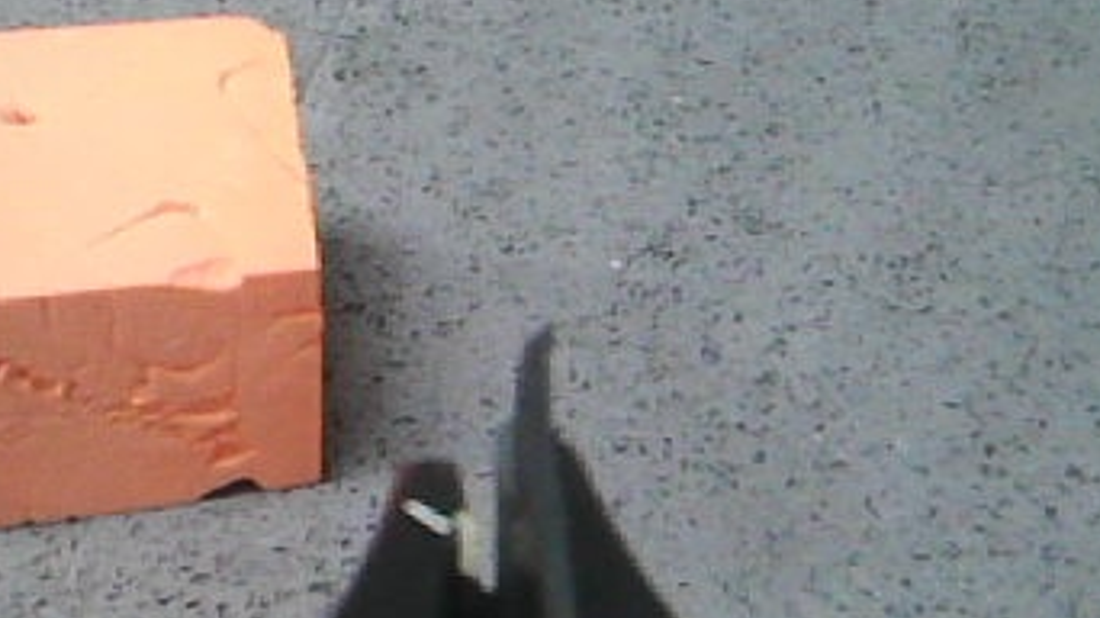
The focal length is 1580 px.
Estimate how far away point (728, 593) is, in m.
0.269
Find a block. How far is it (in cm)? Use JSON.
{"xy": [104, 268], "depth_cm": 23.4}
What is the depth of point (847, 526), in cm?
28.0
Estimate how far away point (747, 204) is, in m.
0.335
